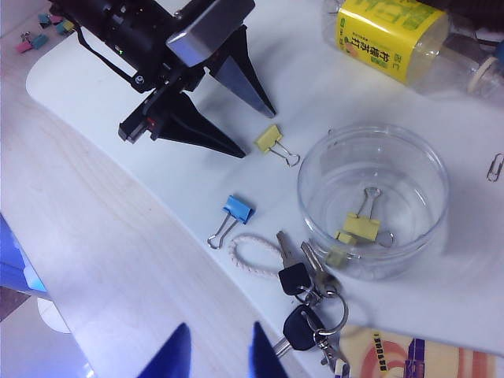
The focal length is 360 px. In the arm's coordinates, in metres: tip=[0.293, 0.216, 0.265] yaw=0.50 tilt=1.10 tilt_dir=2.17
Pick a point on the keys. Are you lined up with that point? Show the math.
Keys: pixel (298, 290)
Where the gripper would land, going straight down: (292, 377)
Gap right in the picture ~ 0.007 m
Gap up in the picture ~ 0.055 m
Picture right, in the arm's axes = (cos(yaw), sin(yaw)) = (cos(0.50), sin(0.50)) = (0.878, 0.479)
Picture up, in the arm's axes = (-sin(yaw), cos(yaw)) = (-0.479, 0.878)
Move = gap right * picture right + gap up * picture up = 0.007 * (0.878, 0.479) + 0.055 * (-0.479, 0.878) = (-0.020, 0.052) m
Target = tip + move = (0.293, 0.216) + (-0.020, 0.052) = (0.273, 0.268) m
Distance to move = sqrt((-0.020)**2 + 0.052**2) = 0.056 m
Lined up (within 0.02 m)? 0.056 >= 0.02, so no
